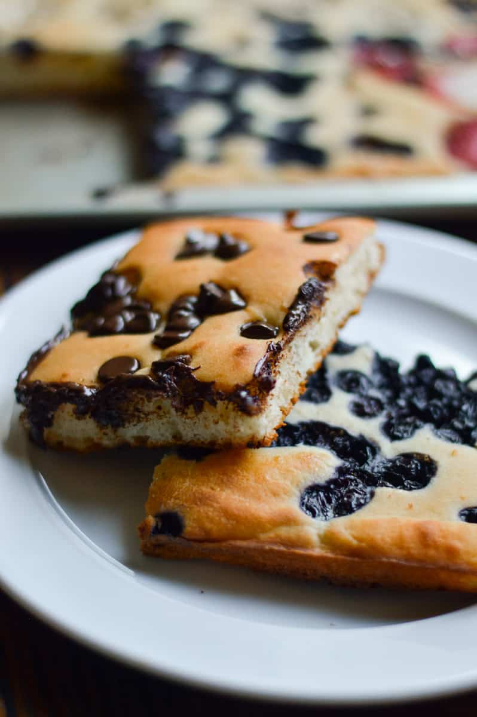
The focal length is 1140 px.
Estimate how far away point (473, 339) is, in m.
0.311
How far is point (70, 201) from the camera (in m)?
0.369
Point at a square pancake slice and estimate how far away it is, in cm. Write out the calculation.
Pixel: (200, 334)
Edges: (25, 423), (378, 243)
Size in pixels = √((378 - 25)² + (423 - 243)²) = 396 px
Physical size ≈ 9.8 cm
Distance = focal length · physical size / size in pixels = 1140 · 9.8 / 396 = 28.2 cm
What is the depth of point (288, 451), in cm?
26.9
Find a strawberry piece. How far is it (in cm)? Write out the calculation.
Pixel: (388, 60)
Edges: (355, 46), (418, 71)
Size in pixels = √((418 - 355)² + (71 - 46)²) = 68 px
Physical size ≈ 2.6 cm
Distance = focal length · physical size / size in pixels = 1140 · 2.6 / 68 = 43.6 cm
